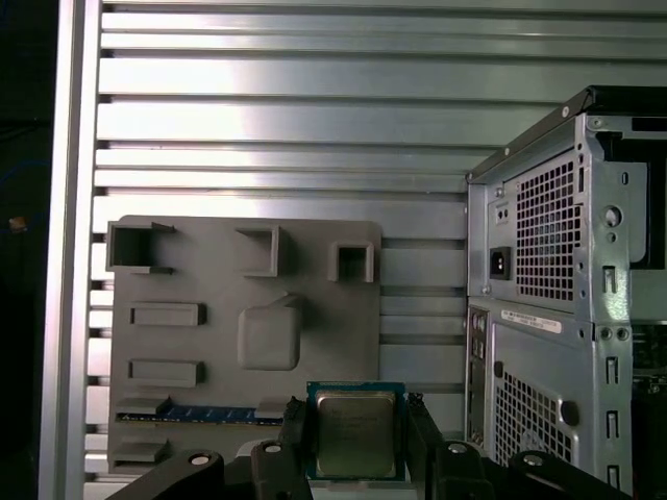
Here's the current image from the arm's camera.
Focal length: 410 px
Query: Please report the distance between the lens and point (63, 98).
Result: 13.8 in
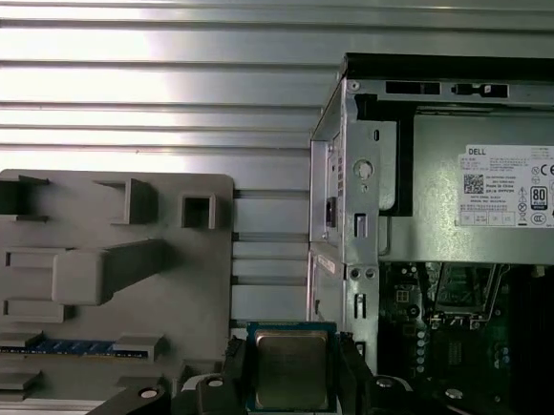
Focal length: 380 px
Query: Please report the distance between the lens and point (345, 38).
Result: 14.1 in
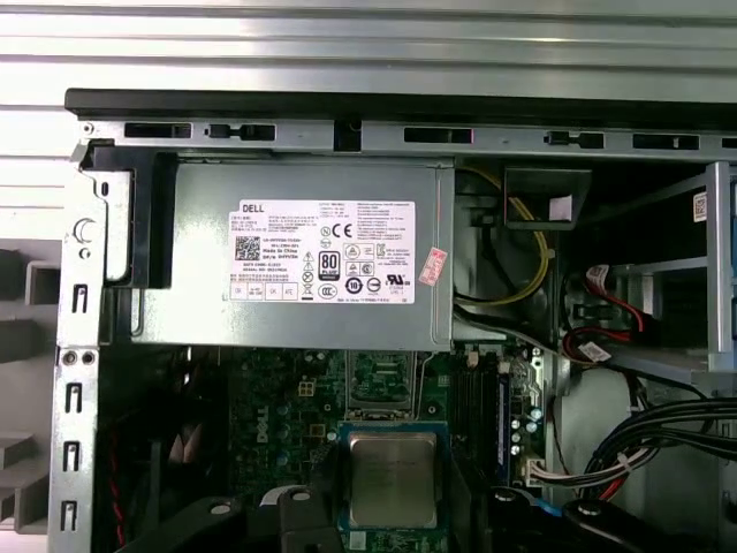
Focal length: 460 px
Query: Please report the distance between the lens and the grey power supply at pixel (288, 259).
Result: 7.4 in
